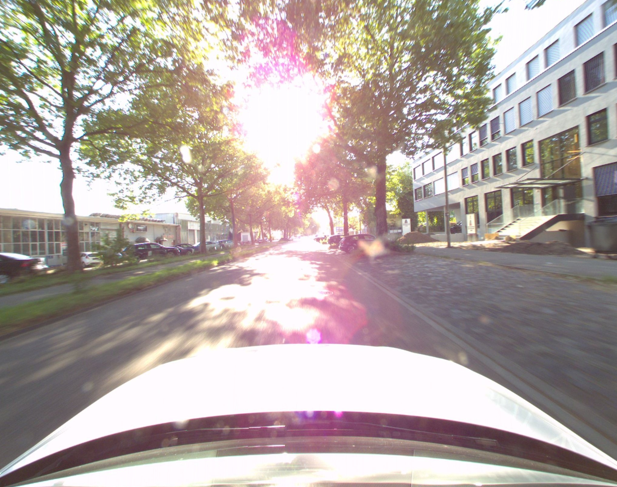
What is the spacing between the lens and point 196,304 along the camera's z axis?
6.97 m

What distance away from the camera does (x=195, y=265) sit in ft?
49.4

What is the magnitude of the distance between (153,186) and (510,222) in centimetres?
2825

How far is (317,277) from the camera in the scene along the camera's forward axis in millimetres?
10219

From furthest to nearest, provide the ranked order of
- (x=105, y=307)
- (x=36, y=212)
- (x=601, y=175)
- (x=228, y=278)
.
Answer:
(x=36, y=212) → (x=601, y=175) → (x=228, y=278) → (x=105, y=307)

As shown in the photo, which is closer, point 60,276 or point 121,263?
point 60,276

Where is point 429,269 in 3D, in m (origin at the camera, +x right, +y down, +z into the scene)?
(4.10, 0.87, 10.18)

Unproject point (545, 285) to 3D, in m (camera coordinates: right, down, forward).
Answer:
(5.32, 0.94, 6.80)

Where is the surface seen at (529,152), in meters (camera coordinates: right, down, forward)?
(19.17, -7.85, 25.88)

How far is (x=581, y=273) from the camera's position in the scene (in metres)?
7.40

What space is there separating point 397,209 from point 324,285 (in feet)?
236

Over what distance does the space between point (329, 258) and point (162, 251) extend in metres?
16.1

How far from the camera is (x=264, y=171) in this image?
31.1 metres

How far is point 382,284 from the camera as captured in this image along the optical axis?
8717mm

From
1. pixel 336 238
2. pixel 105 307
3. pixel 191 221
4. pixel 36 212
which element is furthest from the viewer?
pixel 191 221

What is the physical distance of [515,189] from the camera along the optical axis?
2536cm

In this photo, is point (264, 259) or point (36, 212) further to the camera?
point (36, 212)

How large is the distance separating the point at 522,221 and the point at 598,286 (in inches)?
698

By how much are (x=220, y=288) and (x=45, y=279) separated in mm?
7975

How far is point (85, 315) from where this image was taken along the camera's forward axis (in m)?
6.50

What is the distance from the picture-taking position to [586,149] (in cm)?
1864

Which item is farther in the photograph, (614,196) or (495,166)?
(495,166)

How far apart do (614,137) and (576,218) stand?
16.8 feet
